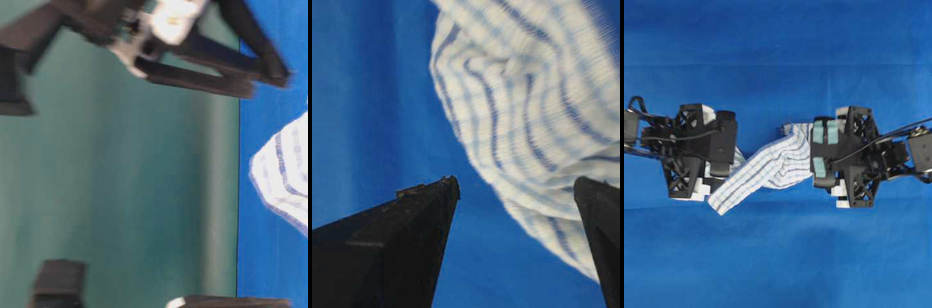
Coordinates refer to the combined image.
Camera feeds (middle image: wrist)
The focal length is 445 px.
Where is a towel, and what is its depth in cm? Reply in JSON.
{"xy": [542, 103], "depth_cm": 22.1}
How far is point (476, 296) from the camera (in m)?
0.26
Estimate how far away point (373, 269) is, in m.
0.08
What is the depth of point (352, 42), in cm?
24.5
